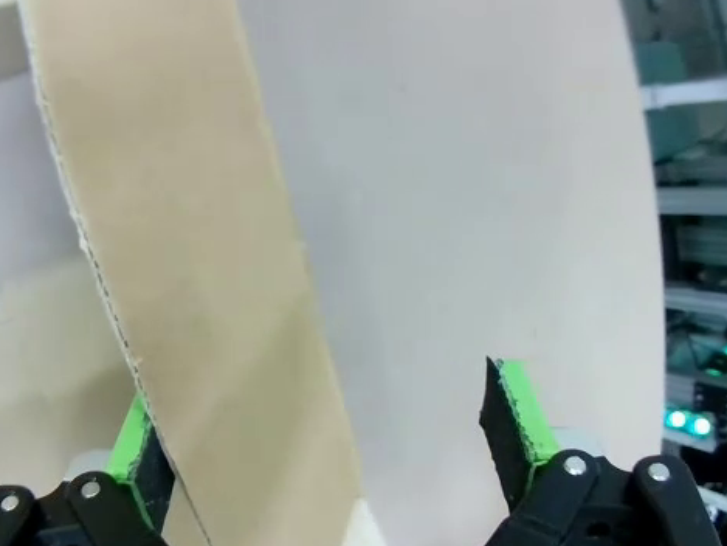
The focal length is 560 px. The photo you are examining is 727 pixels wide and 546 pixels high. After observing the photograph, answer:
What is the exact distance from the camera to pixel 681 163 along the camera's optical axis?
1778 millimetres

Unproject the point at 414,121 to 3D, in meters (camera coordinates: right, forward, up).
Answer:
(0.036, 0.381, 0.104)

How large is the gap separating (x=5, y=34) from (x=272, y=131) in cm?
17.3

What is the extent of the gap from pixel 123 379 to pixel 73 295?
56 mm

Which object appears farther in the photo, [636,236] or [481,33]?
[636,236]

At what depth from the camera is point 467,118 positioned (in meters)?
0.404

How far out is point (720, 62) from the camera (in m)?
2.239

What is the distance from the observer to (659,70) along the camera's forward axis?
1.849 m

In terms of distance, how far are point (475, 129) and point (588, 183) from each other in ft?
0.471

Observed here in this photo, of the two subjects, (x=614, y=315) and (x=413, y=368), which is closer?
(x=413, y=368)

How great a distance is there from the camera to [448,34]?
38.9 centimetres

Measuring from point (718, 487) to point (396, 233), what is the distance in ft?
5.906

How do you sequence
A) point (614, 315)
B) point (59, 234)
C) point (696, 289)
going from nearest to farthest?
point (59, 234), point (614, 315), point (696, 289)

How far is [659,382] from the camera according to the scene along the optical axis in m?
0.590

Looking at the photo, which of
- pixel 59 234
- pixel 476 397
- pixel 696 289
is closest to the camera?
pixel 59 234

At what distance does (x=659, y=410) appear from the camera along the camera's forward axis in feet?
1.967

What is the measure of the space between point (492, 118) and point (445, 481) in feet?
0.946

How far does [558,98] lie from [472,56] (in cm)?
10.1

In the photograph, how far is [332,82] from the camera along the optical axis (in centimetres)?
34.7

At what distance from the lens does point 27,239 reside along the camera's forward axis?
0.262m

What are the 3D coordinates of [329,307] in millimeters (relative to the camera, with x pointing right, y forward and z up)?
(-22, 363, -23)

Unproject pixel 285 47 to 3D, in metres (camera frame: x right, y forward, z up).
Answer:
(-0.047, 0.329, 0.140)

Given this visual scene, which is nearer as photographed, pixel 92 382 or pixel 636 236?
pixel 92 382
